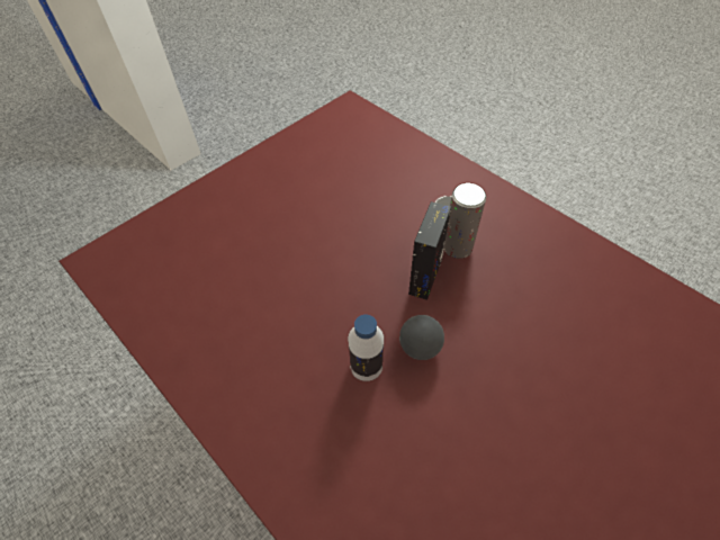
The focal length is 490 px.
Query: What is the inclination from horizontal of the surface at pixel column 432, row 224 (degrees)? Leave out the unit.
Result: 0
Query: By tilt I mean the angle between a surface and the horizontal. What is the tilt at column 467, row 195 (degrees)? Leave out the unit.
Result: 0
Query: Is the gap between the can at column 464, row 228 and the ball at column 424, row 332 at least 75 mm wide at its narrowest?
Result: yes
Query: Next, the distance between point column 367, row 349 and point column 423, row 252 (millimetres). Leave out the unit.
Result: 168
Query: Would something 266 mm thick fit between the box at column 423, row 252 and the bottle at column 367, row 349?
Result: no
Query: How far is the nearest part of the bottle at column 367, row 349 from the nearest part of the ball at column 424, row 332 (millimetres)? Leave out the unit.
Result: 31
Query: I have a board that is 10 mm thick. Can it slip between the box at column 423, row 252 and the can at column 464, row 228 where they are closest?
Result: yes
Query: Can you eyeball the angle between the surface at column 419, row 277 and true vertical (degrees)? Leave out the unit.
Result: 0
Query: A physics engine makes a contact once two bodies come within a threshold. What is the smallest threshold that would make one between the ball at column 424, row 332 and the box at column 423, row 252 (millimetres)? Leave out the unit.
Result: 56
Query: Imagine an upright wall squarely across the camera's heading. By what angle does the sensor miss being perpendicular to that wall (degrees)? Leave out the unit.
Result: 37
